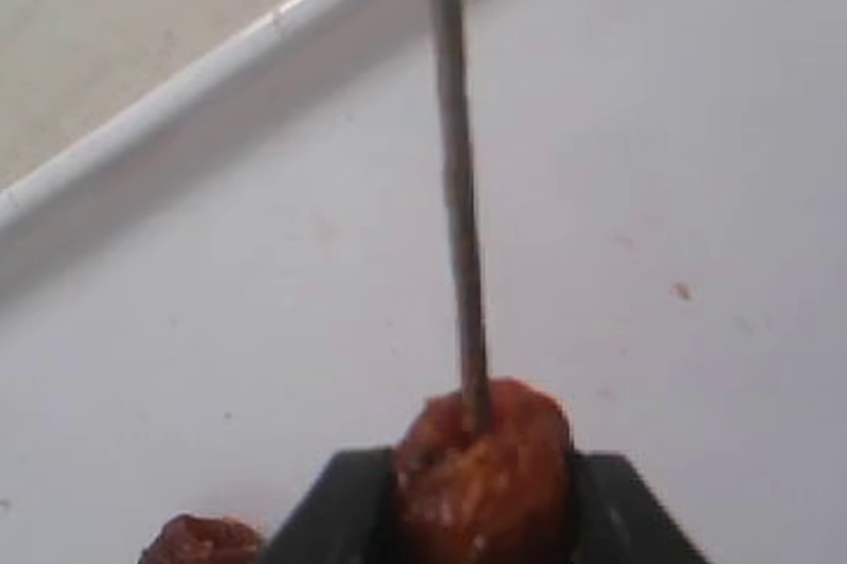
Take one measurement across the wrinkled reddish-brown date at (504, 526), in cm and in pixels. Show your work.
Physical size ≈ 1.6 cm
Opposite edges: (400, 526), (568, 526)
Size in the image = 568 − 400 = 168 px
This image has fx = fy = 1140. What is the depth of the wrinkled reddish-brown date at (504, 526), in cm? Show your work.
Distance from the camera = focal length × physical size / size in the image = 1140 × 1.6 / 168 = 10.9 cm
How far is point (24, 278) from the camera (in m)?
0.25
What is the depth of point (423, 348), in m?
0.24
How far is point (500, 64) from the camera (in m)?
0.23
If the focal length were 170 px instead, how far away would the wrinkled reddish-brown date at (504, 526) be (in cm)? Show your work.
Distance from the camera = focal length × physical size / size in the image = 170 × 1.6 / 168 = 1.6 cm
